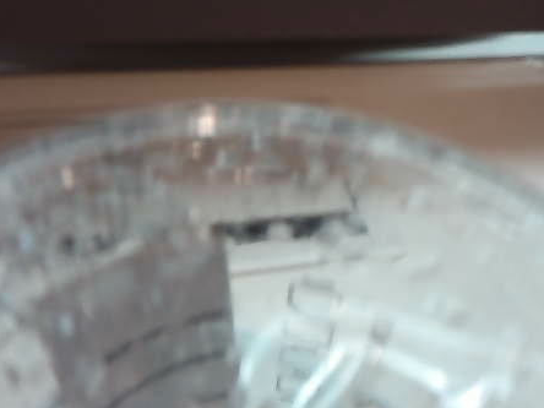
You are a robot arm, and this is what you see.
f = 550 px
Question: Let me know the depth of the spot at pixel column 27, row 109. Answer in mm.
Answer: Approximately 281 mm

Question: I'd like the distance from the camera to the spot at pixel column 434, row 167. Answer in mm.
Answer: Approximately 261 mm

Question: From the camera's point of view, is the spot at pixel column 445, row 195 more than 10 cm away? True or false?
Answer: True

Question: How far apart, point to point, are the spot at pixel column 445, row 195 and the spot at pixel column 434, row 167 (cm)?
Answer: Approximately 2.2 cm

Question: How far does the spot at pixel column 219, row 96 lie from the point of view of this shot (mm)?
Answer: Approximately 300 mm

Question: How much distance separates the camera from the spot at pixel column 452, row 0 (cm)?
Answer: Approximately 30.5 cm

